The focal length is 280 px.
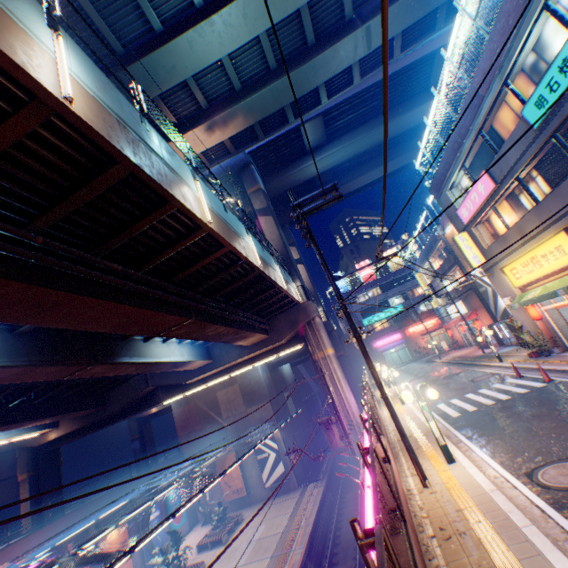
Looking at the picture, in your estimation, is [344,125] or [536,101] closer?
[536,101]

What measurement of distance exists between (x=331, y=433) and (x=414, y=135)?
36.1 meters

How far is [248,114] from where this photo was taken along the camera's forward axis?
21844 mm

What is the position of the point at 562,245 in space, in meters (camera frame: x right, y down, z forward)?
(12.00, -1.67, 12.25)

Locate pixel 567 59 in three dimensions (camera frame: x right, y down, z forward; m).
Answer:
(8.78, -6.94, 8.80)

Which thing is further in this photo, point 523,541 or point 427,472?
point 427,472

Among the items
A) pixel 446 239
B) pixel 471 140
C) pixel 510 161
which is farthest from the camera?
pixel 446 239

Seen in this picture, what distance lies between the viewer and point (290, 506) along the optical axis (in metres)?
25.6

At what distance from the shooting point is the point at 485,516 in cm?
555

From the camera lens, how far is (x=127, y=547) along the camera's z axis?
998 cm

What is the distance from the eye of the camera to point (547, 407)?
32.2 ft

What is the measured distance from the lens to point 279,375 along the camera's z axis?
39.6m

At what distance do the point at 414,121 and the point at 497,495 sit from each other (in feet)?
115

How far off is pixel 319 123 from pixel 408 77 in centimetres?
948

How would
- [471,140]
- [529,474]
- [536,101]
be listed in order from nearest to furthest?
1. [529,474]
2. [536,101]
3. [471,140]

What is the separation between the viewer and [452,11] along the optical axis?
73.0 ft

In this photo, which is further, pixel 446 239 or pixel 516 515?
pixel 446 239

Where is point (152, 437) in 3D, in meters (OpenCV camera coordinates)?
(-19.32, 22.44, 41.62)

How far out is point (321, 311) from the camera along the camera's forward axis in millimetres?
37406

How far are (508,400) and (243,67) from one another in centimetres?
2505

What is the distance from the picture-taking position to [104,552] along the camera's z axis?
32.7ft

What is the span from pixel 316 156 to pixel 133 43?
1922cm

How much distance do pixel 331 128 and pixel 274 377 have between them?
30.4 m
